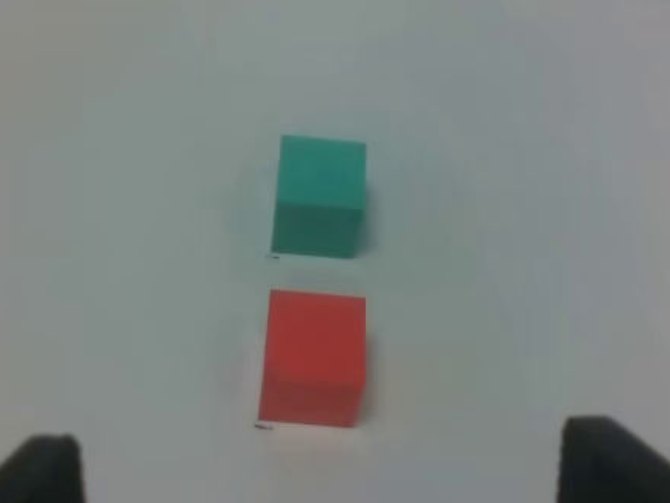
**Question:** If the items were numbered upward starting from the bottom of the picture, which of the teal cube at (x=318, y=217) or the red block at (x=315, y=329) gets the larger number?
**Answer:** the teal cube

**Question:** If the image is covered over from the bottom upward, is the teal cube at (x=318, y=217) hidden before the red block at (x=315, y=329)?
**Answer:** no

